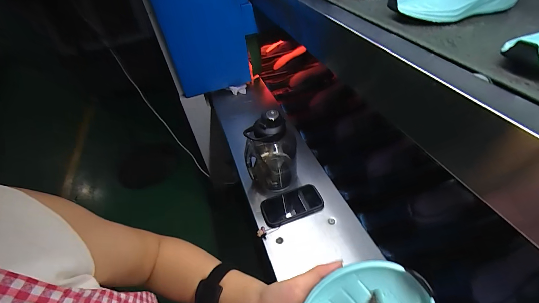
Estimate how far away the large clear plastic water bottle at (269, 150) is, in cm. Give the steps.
Opposite edges: (271, 109), (274, 191)
Actual size across the view ≈ 21.9 cm
Size in the image = sqrt((274 - 271)^2 + (191 - 109)^2) = 82 px
Focal length ≈ 260 px
Distance from the camera = focal length * actual size / size in the image = 260 * 21.9 / 82 = 69.4 cm
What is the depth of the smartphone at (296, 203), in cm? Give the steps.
Opposite edges: (262, 216), (320, 194)
Actual size across the view ≈ 16.2 cm
Size in the image = sqrt((320 - 262)^2 + (216 - 194)^2) = 62 px
Distance from the camera = focal length * actual size / size in the image = 260 * 16.2 / 62 = 67.9 cm
